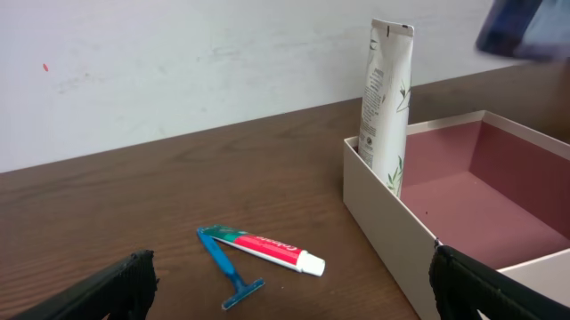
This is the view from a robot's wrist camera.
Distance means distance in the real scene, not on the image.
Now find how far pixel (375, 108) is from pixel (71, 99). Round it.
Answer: 52 cm
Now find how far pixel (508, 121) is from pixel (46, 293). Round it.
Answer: 53 cm
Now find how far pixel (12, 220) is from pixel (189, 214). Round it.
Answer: 26 cm
